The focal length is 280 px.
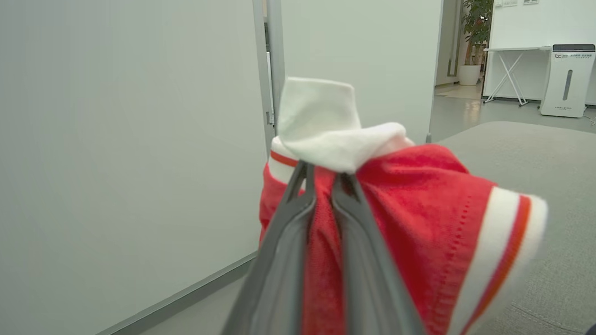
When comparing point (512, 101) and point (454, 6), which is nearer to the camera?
point (512, 101)

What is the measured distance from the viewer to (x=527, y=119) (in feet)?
8.064

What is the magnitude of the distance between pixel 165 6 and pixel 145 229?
0.486m

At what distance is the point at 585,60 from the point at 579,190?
290.5 cm

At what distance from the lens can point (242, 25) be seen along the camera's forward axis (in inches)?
26.12

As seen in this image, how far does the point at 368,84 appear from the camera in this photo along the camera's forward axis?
99.3 cm

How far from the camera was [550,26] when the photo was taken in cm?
242.2

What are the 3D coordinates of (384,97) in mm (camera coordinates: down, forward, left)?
(-283, 1068, -348)

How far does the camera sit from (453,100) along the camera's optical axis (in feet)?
11.208

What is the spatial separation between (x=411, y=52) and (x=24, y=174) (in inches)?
49.34

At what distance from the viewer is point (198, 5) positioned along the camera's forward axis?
23.23 inches

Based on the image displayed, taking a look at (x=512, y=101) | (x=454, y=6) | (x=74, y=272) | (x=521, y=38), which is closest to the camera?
(x=74, y=272)

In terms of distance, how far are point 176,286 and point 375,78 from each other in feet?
3.032

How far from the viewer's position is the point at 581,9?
2.205 m

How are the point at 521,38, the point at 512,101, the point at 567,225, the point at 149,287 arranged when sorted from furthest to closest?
the point at 512,101 → the point at 521,38 → the point at 149,287 → the point at 567,225

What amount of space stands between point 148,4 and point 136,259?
0.552 meters

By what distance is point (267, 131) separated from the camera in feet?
2.575

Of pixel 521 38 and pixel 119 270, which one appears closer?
pixel 119 270

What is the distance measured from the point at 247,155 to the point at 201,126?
0.152m

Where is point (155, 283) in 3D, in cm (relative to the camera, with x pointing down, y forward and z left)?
(28.1, 70.2, 34.5)

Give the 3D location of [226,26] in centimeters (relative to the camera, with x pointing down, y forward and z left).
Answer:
(-33.7, 64.0, 17.0)

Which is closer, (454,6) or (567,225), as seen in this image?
(567,225)

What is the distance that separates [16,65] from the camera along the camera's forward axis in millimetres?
445
